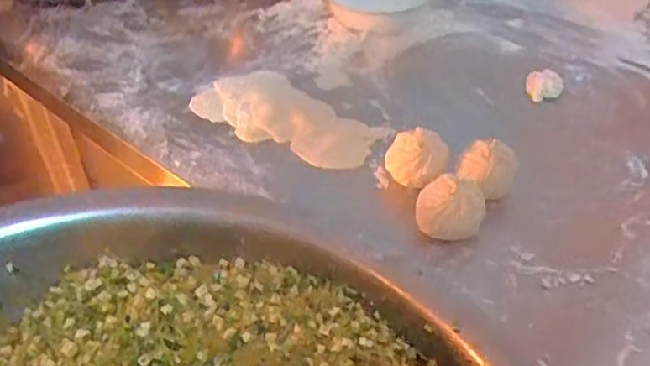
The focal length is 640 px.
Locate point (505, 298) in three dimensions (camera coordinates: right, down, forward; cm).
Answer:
(17.7, 11.3, 62.5)

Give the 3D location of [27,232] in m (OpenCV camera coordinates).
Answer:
(-0.300, 0.050, 0.646)

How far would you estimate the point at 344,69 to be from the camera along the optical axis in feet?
3.24

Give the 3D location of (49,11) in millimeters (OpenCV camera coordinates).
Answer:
(-514, -321, 1195)

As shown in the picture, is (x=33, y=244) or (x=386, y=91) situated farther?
(x=386, y=91)

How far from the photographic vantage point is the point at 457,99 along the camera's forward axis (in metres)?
0.88

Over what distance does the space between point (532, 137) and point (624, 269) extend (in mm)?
227

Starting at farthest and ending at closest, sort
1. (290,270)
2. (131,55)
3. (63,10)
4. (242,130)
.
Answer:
1. (63,10)
2. (131,55)
3. (242,130)
4. (290,270)

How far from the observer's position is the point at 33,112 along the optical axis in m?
1.11

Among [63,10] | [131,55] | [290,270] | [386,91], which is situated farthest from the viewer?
[63,10]

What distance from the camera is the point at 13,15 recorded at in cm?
117.5

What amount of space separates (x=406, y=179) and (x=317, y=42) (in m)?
0.40

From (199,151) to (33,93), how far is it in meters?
0.37

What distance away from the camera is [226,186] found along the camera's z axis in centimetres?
76.8

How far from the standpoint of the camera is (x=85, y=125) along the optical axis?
0.94m

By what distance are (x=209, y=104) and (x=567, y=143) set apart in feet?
1.59

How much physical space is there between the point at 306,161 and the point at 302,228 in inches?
7.36

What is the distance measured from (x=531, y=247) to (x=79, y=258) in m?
0.47

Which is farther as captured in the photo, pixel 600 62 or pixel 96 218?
pixel 600 62

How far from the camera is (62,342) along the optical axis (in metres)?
0.60

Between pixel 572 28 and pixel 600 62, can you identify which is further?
pixel 572 28

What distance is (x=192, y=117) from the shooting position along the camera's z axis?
886mm

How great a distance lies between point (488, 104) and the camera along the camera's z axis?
887mm
